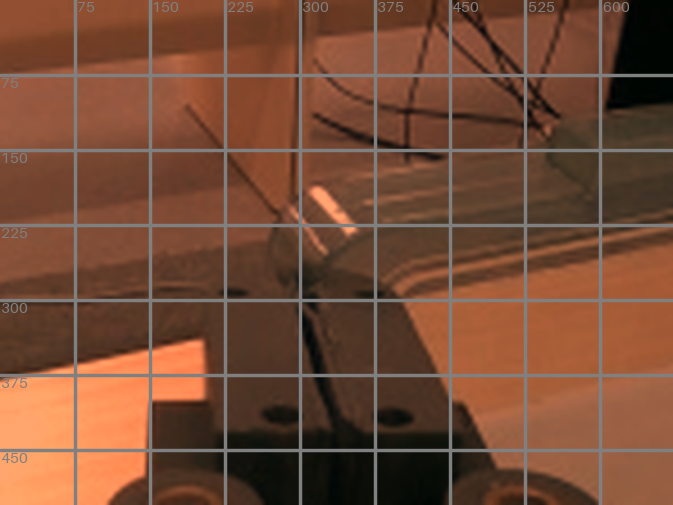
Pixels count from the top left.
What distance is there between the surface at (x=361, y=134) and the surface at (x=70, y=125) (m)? 0.63 m
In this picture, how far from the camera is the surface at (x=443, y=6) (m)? 1.70 m
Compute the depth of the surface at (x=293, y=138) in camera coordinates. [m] 1.73 m
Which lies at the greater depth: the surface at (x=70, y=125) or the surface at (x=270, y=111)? The surface at (x=70, y=125)
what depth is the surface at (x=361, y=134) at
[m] 2.09 m
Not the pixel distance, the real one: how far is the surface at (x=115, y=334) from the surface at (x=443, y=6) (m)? 0.78 m
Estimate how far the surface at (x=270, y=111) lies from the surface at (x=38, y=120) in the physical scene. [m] 0.64 m
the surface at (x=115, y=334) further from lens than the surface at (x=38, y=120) Nope
